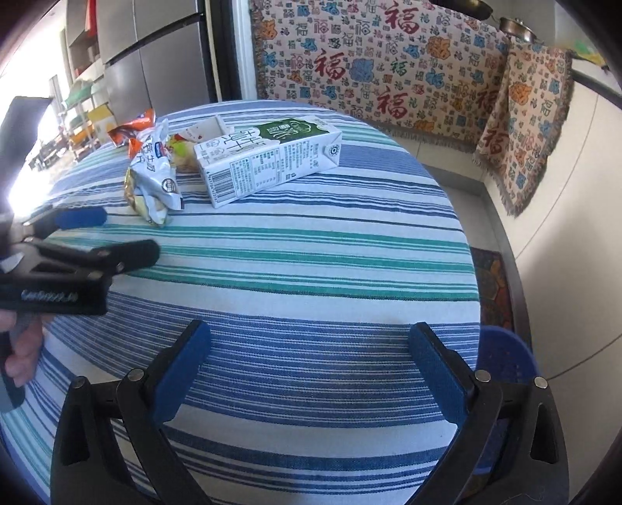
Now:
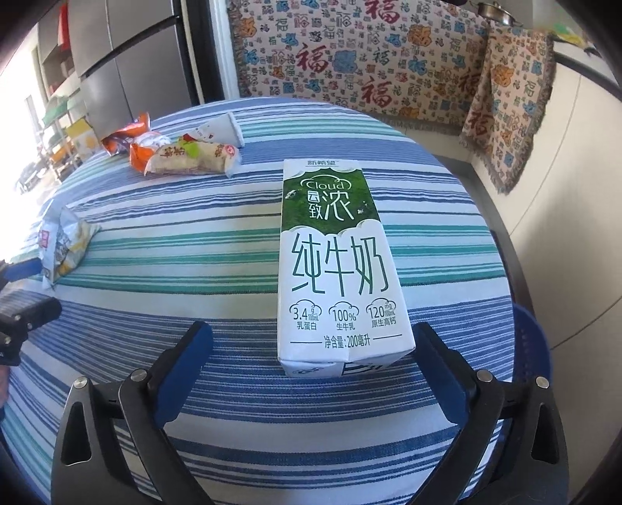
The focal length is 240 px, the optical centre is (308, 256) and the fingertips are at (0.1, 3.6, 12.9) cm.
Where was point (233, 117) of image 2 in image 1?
[221, 119]
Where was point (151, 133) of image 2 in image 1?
[153, 129]
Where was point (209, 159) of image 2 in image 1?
[194, 158]
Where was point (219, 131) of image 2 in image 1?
[207, 132]
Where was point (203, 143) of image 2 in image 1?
[192, 143]
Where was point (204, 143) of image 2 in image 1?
[192, 143]
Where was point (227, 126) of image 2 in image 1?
[214, 128]
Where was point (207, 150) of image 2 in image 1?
[193, 150]
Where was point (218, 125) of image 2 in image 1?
[206, 126]
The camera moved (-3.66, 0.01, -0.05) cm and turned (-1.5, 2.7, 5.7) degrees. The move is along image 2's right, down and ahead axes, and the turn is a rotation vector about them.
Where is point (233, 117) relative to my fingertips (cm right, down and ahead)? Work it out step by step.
Same point in image 1: (221, 119)
Lens distortion: too large to triangulate
Depth ≈ 18.8 cm
Right of the camera ≈ -7.1 cm
Down from the camera ≈ -13.0 cm
From the fingertips = (right, down, depth) - fingertips = (-7.1, -13.0, 18.8) - (0.1, 3.6, 12.9) = (-7.2, -16.6, 5.9) cm
Between the fingers? no
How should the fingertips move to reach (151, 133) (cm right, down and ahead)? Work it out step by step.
Same point in image 1: (153, 129)
Lens distortion: too large to triangulate
Depth ≈ 20.7 cm
Right of the camera ≈ -18.3 cm
Down from the camera ≈ -14.4 cm
From the fingertips = (right, down, depth) - fingertips = (-18.3, -14.4, 20.7) - (0.1, 3.6, 12.9) = (-18.4, -18.0, 7.8) cm
Between the fingers? no
